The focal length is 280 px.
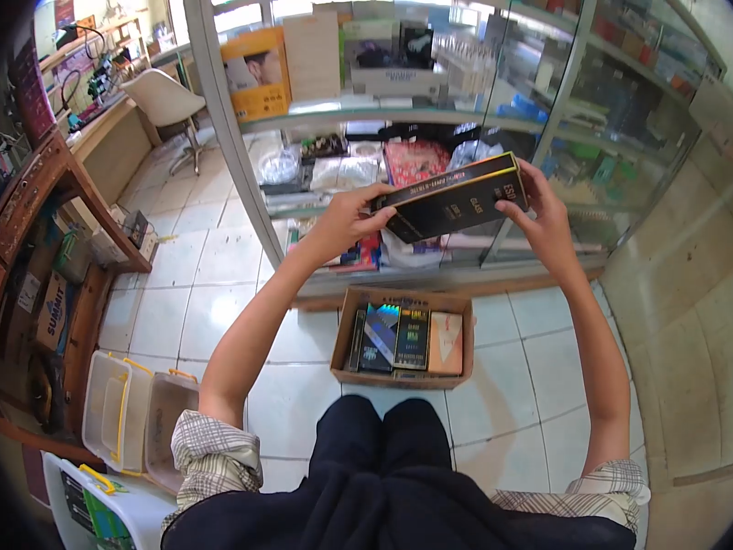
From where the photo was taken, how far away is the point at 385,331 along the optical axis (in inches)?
31.10

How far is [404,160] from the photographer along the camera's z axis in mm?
651

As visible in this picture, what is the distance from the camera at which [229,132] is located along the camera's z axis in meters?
0.371

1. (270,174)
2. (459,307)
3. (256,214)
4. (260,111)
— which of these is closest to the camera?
(260,111)

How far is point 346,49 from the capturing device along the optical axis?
0.415m

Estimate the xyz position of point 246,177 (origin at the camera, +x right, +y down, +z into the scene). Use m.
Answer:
(-0.221, -0.175, 0.460)

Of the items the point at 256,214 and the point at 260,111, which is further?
the point at 256,214

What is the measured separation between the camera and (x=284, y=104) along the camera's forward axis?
1.288 ft

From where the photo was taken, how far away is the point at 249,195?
49.3cm

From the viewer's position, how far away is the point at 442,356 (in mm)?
738

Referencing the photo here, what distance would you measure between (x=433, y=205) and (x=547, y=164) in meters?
0.526

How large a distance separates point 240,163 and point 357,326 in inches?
21.64

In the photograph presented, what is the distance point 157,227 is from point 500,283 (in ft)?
5.763

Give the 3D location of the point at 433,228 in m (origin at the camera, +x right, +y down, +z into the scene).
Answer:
(0.086, -0.059, 0.350)

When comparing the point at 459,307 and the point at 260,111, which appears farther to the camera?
the point at 459,307

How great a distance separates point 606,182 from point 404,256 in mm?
721

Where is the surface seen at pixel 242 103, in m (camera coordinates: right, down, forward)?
(-0.213, -0.282, 0.374)

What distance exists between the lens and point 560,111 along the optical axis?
0.363 metres

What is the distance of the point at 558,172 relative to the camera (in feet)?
2.076

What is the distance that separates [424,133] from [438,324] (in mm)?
545

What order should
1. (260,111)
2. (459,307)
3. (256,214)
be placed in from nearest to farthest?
1. (260,111)
2. (256,214)
3. (459,307)

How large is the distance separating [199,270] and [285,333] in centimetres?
50.9
